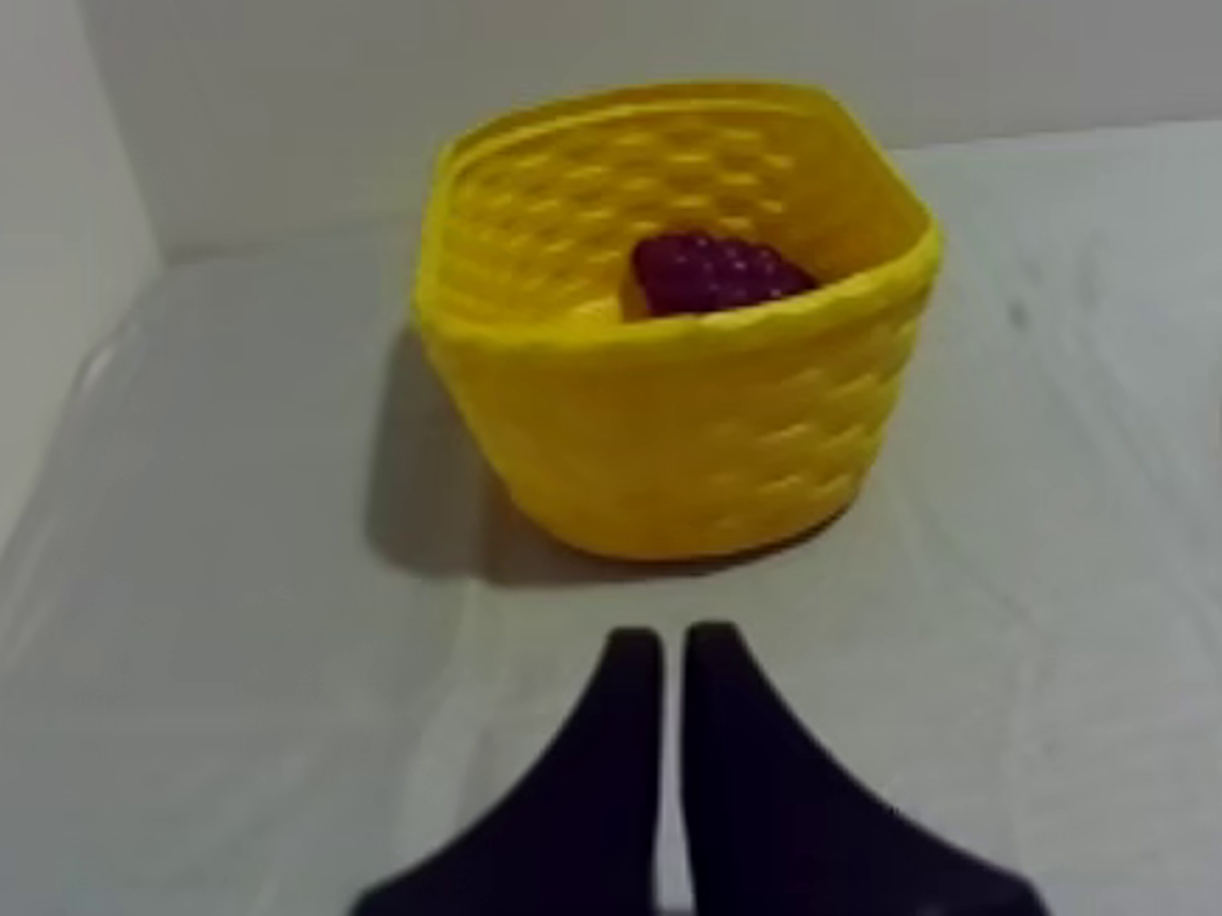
[request] distance camera the yellow basket
Tell me briefly.
[reply] Close to 14.1in.
[request] How much is the width of the yellow basket? Tell me briefly.
[reply] Looks like 6.5in.
